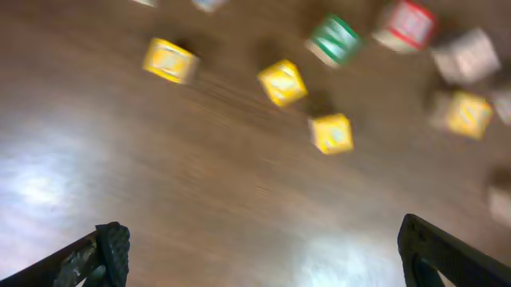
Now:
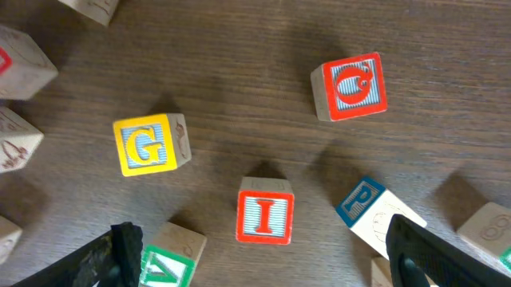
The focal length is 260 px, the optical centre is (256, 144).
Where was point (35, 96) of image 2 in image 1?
out of view
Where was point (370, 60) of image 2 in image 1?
out of view
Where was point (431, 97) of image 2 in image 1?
out of view
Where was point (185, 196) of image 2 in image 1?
[347, 13]
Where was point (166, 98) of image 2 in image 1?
out of view
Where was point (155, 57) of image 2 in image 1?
out of view
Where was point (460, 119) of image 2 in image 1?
out of view
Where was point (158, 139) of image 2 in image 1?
out of view
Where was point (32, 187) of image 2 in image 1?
out of view
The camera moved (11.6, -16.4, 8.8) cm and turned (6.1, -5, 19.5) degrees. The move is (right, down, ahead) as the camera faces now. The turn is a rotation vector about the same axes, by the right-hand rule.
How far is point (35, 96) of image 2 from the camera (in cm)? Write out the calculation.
In image 1: out of view, so can't triangulate
Estimated depth ≈ 17.0 cm
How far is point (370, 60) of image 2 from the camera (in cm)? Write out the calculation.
In image 1: out of view, so can't triangulate
Estimated depth ≈ 13.2 cm
